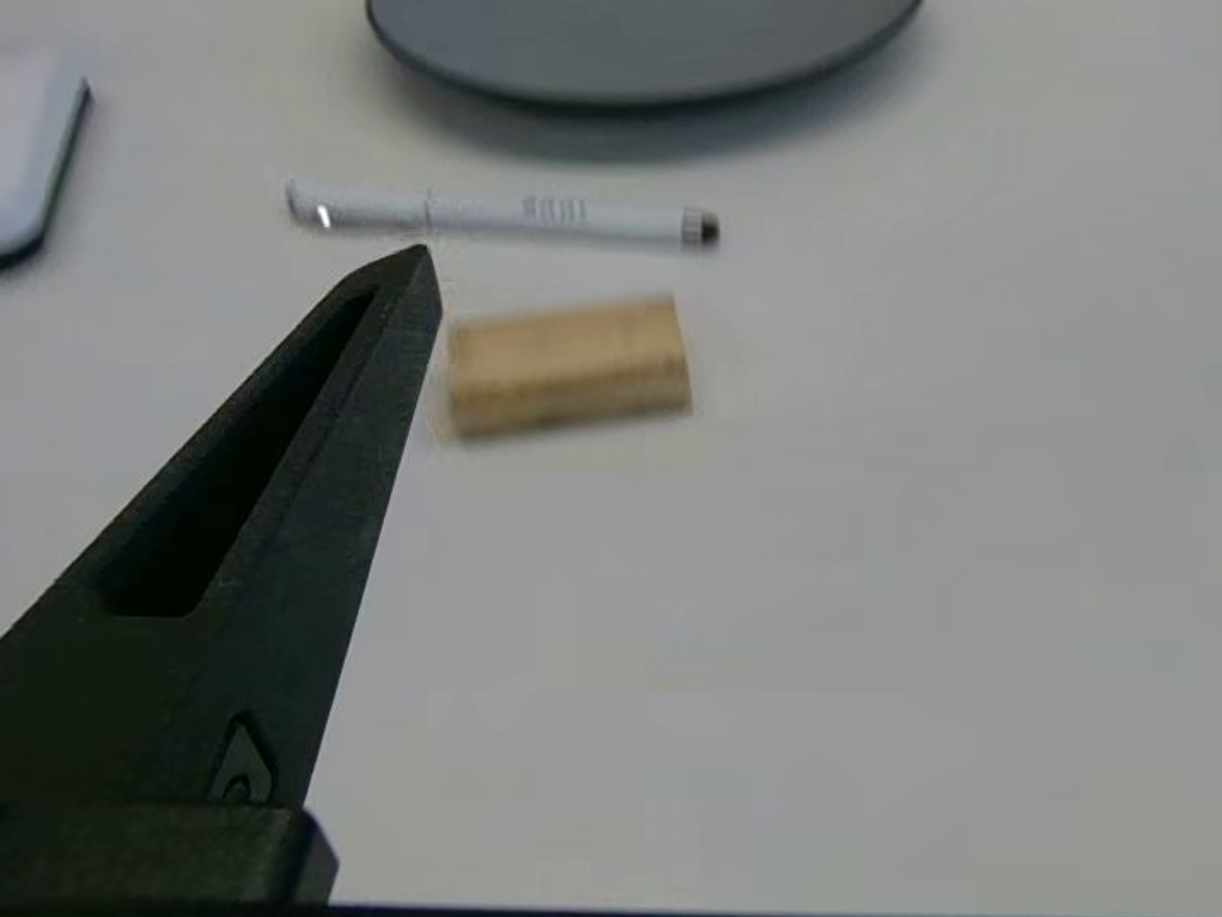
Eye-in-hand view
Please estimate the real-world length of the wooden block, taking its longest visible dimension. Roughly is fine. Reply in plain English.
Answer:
5 cm end to end.
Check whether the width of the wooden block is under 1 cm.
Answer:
No.
